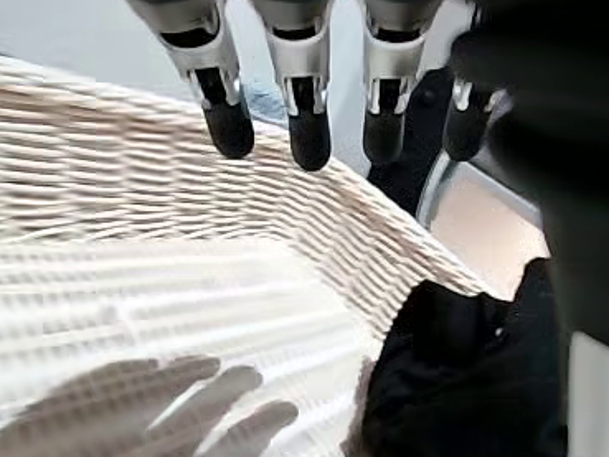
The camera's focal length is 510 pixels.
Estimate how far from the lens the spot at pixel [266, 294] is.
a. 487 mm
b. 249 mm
b
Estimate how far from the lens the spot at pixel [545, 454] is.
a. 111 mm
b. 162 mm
b
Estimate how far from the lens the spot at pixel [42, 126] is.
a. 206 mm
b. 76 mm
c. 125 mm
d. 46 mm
a
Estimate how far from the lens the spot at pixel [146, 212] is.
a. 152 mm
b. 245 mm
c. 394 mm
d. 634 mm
b
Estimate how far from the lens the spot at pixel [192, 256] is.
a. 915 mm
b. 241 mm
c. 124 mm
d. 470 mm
b
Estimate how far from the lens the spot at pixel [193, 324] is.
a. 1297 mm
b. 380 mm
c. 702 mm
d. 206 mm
d
